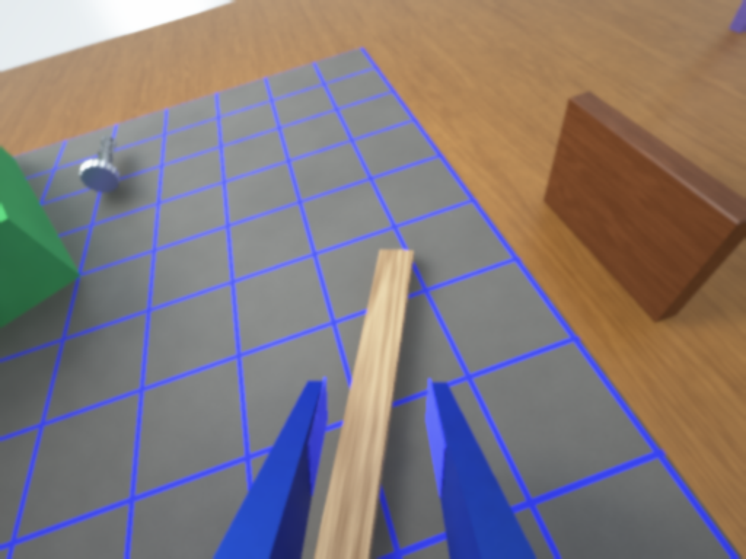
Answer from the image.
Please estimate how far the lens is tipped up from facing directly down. 38°
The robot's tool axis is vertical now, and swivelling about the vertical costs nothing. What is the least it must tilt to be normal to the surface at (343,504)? 0°
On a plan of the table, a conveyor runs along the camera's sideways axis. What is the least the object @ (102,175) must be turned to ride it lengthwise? 73°
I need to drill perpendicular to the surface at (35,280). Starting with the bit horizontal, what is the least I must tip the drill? 0°
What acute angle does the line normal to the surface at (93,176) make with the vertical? 90°
